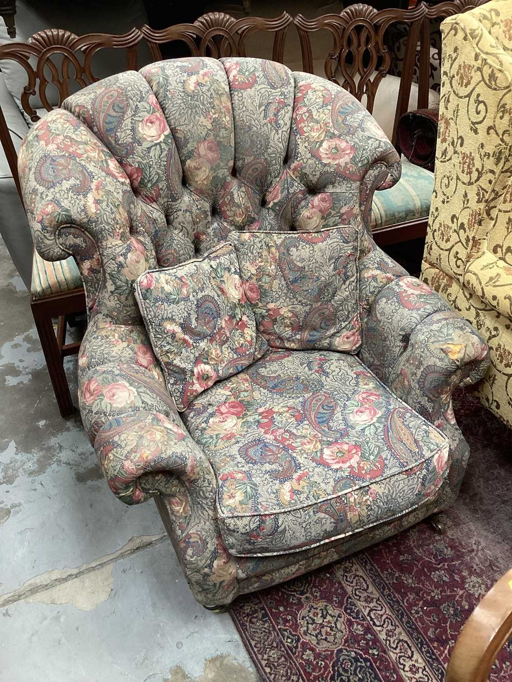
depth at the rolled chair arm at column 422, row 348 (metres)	1.89
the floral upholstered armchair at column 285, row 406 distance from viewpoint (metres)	1.92
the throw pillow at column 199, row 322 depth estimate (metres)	1.93
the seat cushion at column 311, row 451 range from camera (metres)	1.81
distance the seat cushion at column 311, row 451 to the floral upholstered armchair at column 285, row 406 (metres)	0.15
